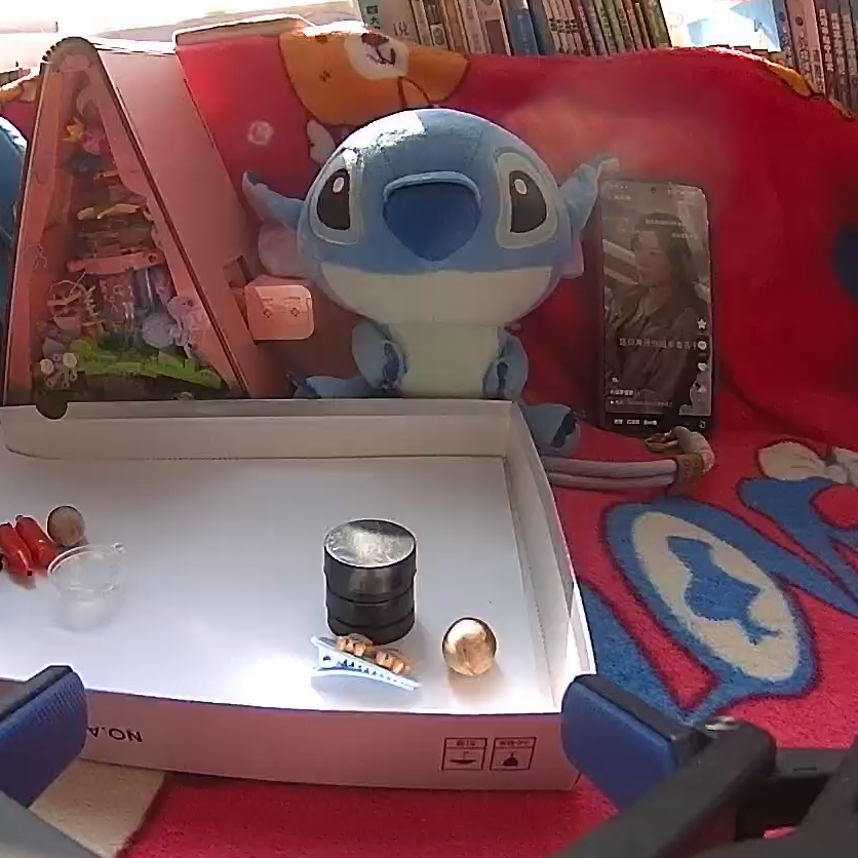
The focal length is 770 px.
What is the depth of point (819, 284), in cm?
42.2
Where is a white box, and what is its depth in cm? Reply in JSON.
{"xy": [223, 501], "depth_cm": 37.7}
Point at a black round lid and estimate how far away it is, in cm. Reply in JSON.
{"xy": [371, 552], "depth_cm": 27.0}
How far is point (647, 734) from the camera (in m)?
0.100
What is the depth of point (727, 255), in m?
0.425
